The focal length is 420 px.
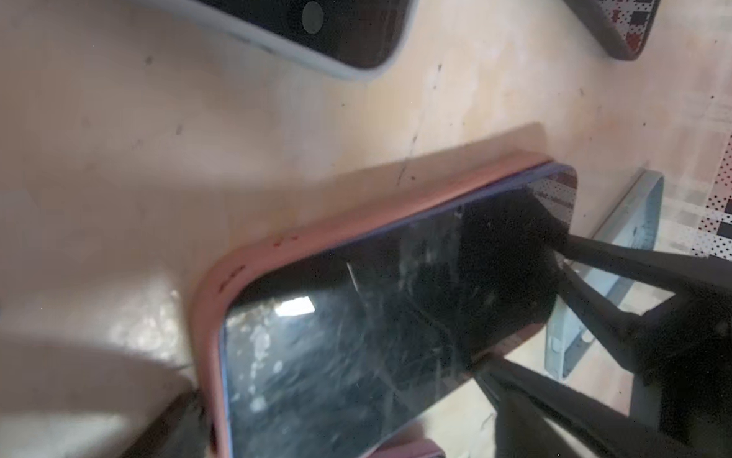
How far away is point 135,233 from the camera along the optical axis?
0.253 ft

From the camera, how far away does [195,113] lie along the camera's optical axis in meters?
0.077

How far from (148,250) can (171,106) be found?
2.6cm

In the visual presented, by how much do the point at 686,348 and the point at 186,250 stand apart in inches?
7.96

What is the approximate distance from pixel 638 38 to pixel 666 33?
0.269ft

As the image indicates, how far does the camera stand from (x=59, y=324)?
2.90 inches

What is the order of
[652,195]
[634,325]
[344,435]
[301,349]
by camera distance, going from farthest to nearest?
1. [652,195]
2. [634,325]
3. [344,435]
4. [301,349]

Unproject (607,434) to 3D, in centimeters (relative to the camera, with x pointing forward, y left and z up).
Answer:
(13.3, -7.0, -5.5)

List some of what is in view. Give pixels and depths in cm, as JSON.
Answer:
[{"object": "pink case", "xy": [210, 328], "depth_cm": 8.8}]

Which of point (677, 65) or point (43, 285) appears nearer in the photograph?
point (43, 285)

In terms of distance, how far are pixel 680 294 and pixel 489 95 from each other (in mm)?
113

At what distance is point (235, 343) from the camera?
0.090 metres

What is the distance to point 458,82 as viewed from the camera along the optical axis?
0.417ft

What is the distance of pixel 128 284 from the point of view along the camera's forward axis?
80 mm

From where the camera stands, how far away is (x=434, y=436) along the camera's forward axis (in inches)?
7.80

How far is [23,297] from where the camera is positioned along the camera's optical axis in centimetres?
6.8

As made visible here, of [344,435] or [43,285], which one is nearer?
[43,285]

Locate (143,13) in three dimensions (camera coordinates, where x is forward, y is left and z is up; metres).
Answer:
(0.065, 0.037, 0.034)
